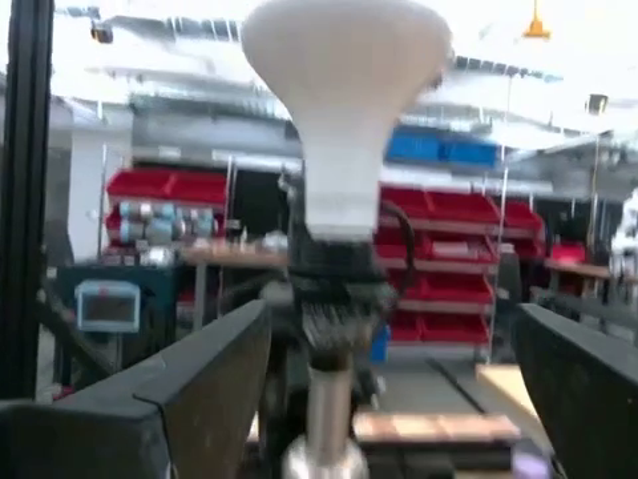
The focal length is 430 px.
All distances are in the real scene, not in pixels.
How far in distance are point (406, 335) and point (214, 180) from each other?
2.015m

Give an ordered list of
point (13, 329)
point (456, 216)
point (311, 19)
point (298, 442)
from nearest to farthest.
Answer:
point (311, 19) → point (298, 442) → point (13, 329) → point (456, 216)

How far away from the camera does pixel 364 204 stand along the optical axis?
7.33 inches

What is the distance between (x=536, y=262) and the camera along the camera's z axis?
3526mm

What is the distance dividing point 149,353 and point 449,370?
83.45 inches

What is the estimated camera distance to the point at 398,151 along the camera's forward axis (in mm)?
3140

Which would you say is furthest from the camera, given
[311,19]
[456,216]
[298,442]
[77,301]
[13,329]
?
[456,216]

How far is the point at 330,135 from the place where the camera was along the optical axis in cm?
18.1

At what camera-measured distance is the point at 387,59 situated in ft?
0.538

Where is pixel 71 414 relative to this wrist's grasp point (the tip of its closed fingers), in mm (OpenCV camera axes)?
(-43, -2, -65)

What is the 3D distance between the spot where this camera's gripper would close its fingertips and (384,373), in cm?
316.6

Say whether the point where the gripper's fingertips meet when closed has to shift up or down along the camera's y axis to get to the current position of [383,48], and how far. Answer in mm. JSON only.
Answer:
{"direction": "up", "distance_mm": 92}

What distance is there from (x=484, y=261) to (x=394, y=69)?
3.136 m

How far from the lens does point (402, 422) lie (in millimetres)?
724

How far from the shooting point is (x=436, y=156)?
316.2 centimetres

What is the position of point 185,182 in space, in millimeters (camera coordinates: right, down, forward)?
(-1090, -465, 3629)

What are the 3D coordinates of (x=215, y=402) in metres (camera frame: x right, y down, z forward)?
(-0.017, 0.028, 0.074)

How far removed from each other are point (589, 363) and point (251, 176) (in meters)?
3.822

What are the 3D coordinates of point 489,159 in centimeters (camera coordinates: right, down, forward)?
(131.8, -62.0, 320.7)

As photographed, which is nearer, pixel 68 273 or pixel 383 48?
pixel 383 48

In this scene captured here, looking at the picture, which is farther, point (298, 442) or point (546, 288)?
point (546, 288)

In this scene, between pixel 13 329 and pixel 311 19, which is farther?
pixel 13 329

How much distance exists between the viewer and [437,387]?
288.1cm

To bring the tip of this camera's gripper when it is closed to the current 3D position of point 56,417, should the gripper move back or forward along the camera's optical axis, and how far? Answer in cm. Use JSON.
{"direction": "back", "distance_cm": 6.7}

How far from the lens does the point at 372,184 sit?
7.31 inches

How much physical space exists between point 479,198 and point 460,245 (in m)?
0.445

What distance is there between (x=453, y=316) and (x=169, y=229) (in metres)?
2.066
